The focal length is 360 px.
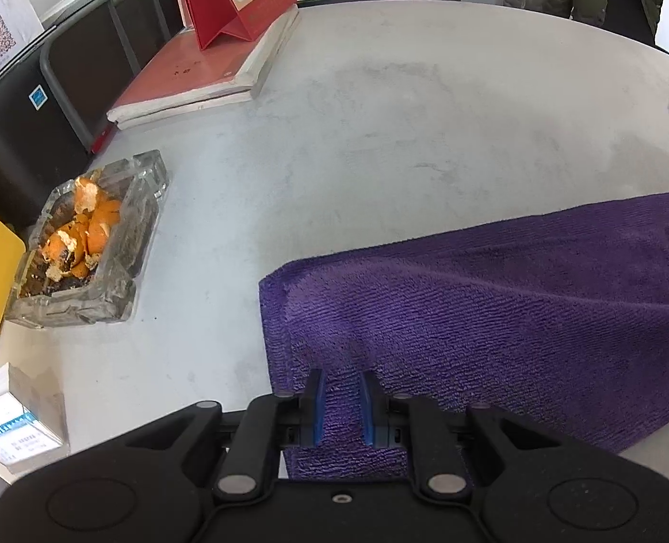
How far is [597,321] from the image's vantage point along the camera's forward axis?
152 mm

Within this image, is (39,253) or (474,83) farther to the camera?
(474,83)

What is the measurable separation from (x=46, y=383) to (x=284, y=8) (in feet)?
1.63

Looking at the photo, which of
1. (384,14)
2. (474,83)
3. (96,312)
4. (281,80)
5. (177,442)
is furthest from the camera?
(384,14)

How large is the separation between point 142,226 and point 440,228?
0.20m

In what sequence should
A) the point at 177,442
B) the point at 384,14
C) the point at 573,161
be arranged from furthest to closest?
1. the point at 384,14
2. the point at 573,161
3. the point at 177,442

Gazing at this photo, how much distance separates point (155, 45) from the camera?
379 mm

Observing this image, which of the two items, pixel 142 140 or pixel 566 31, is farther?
pixel 566 31

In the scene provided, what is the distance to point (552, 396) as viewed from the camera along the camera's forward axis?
0.14 m

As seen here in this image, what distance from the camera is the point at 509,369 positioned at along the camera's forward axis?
15.5 centimetres

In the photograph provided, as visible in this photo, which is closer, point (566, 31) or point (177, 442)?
point (177, 442)

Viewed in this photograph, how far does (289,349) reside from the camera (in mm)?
179

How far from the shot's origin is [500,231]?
199 mm

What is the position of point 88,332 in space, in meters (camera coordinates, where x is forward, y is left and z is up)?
(0.211, 0.179, -0.041)

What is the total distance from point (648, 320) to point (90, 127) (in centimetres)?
50.5

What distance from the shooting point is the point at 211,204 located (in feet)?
0.82

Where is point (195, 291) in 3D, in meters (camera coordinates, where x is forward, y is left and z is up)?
(0.213, 0.088, -0.011)

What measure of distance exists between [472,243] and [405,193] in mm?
57

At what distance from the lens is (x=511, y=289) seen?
6.80 inches

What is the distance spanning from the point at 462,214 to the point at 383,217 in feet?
0.16

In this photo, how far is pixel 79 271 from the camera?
21.8cm

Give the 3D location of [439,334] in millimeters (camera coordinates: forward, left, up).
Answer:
(169, -52, -31)

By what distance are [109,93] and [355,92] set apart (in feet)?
0.94
